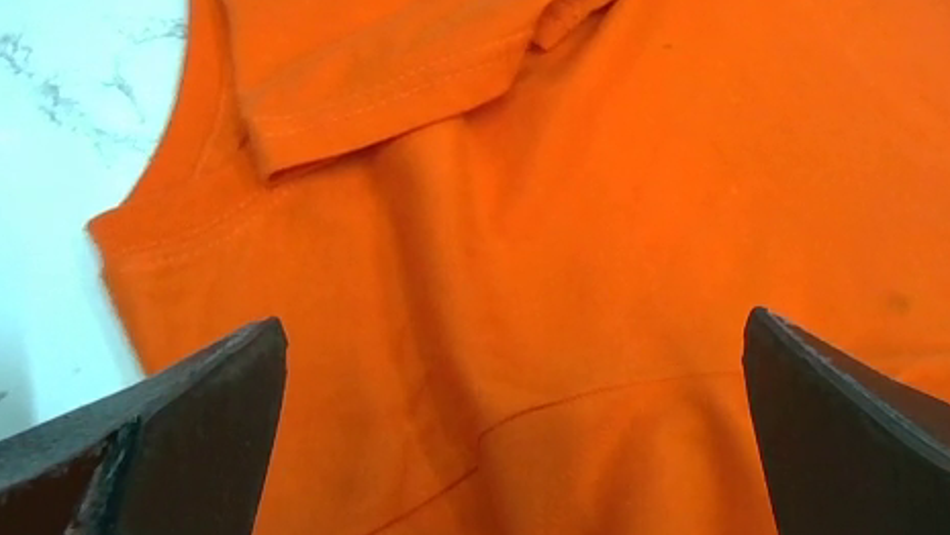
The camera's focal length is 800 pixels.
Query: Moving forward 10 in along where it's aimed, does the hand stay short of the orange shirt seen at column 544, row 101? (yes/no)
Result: no
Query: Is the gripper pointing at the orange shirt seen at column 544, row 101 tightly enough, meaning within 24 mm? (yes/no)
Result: no
